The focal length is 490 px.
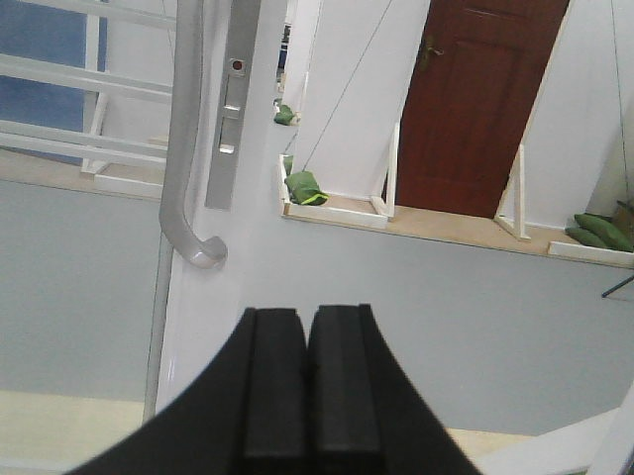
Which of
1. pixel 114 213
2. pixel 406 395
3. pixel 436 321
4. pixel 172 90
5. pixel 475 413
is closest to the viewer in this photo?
pixel 406 395

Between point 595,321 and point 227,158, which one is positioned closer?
point 227,158

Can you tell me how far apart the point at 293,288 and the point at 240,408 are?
6.621 ft

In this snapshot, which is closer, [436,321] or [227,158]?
[227,158]

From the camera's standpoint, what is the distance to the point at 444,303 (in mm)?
2179

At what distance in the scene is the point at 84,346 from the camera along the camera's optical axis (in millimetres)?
593

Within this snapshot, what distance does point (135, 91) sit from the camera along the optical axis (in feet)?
1.55

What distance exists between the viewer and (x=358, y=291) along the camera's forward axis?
2.15 m

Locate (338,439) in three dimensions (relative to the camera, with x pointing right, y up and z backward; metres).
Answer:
(0.005, -0.034, -0.075)

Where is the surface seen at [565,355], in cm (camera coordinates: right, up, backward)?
(101.5, -55.5, -193.9)

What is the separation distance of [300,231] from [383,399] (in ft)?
8.57

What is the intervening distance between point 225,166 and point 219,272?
11.9 centimetres

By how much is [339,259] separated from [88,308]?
6.229ft

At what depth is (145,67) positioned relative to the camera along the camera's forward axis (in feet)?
1.53

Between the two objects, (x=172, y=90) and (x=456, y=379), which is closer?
(x=172, y=90)

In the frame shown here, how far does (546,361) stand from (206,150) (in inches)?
72.30

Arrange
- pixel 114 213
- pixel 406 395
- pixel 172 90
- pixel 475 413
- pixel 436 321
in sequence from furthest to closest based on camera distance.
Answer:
pixel 436 321, pixel 475 413, pixel 114 213, pixel 172 90, pixel 406 395

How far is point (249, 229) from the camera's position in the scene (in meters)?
0.52

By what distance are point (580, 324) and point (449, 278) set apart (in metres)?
0.58

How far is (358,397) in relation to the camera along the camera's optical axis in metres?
0.08

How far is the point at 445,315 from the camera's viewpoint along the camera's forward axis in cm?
208.3

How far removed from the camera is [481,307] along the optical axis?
2.21m

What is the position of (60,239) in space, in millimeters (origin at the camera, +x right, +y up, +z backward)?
(-266, -28, -541)
